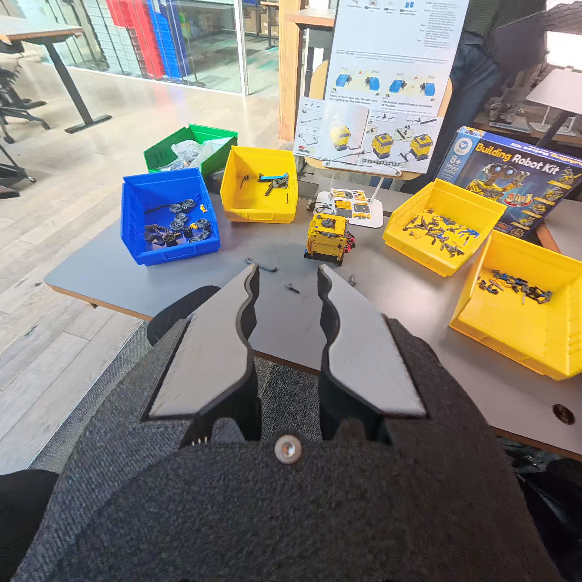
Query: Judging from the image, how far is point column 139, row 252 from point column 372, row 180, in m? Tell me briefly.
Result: About 1.473 meters.
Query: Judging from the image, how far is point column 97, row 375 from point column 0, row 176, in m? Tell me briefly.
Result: About 2.004 meters.
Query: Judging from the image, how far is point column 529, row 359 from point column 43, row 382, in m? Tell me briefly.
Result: About 1.693 meters.
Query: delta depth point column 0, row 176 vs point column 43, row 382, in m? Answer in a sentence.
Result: Point column 0, row 176 is 0.796 meters farther back.
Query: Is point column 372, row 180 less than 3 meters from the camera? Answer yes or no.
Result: Yes.
